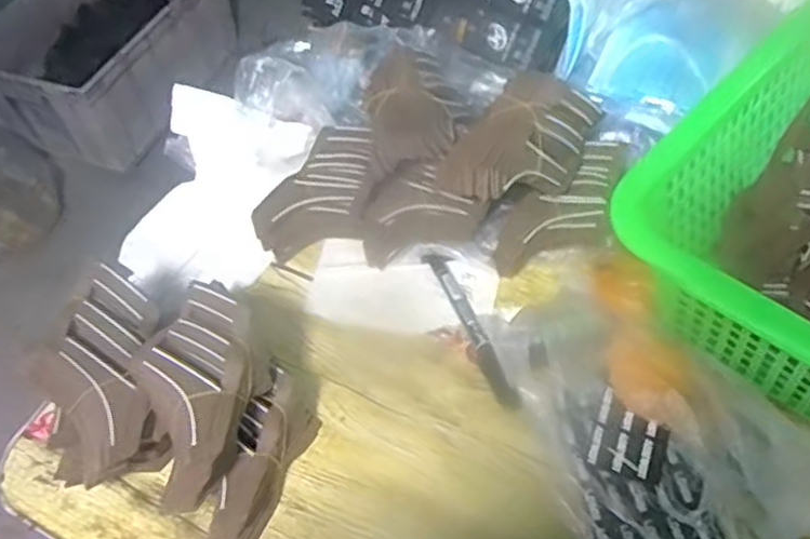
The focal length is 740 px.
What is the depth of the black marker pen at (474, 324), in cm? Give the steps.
Edge pixels: (432, 253), (513, 409)
Actual size parallel to the image plane ≈ 11.6 cm
Size in the image = √((513 − 432)² + (409 − 253)²) = 176 px
Depth = focal length × actual size ÷ size in the image = 740 × 11.6 ÷ 176 = 48.8 cm
